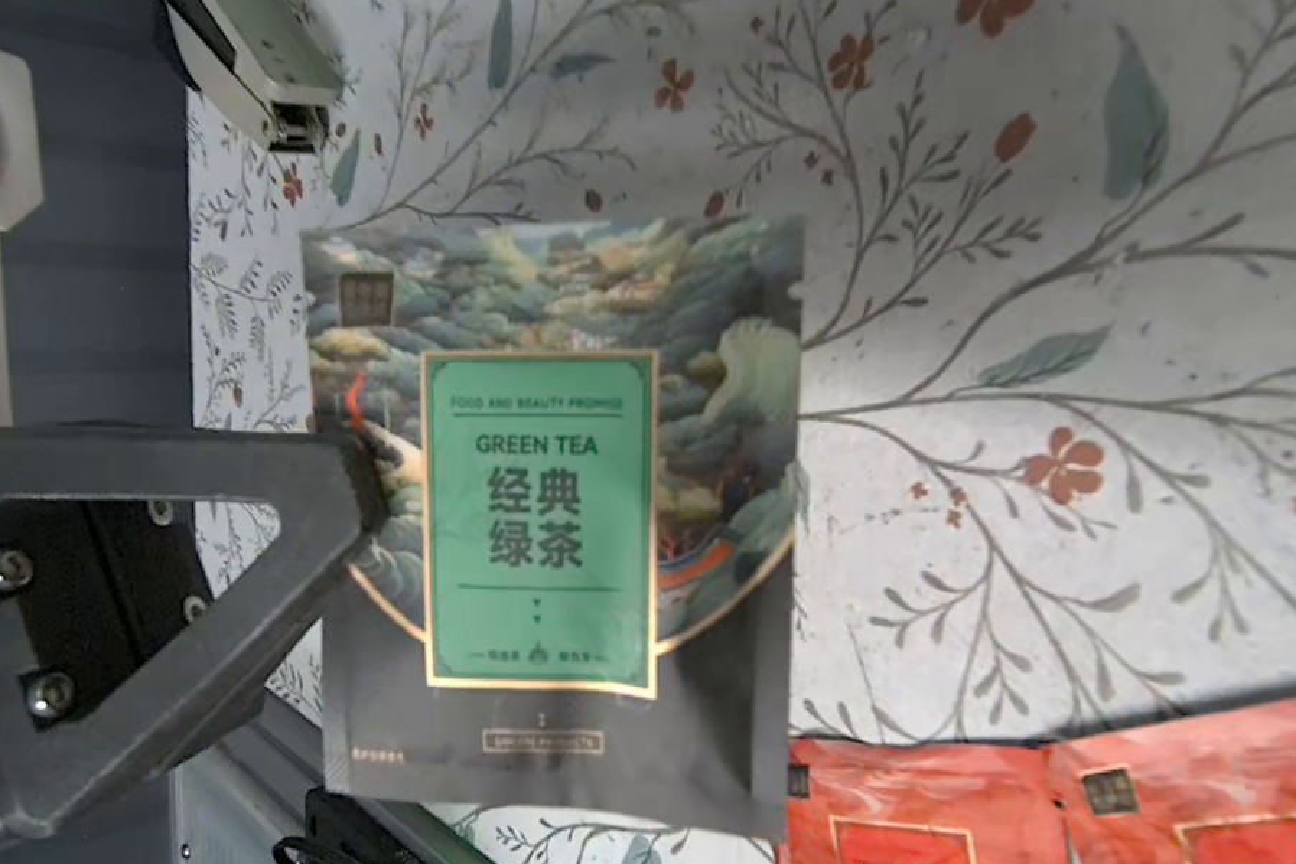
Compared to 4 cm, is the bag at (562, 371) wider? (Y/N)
Y
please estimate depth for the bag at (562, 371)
14.5 cm, roughly.
